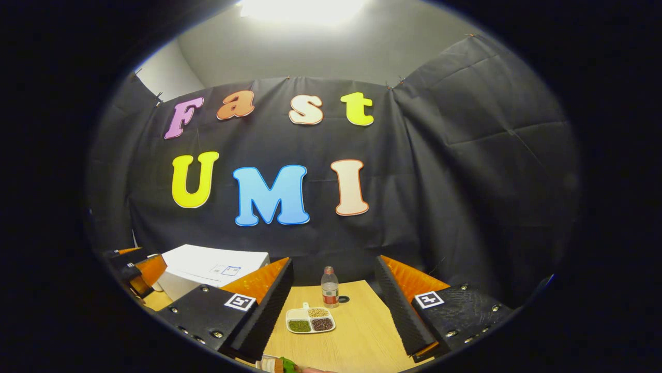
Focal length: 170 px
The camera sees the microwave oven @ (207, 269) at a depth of 331 mm.
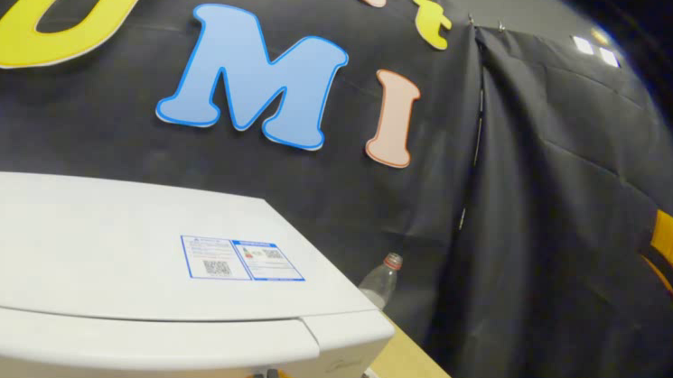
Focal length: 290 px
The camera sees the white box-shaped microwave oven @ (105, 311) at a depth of 99 mm.
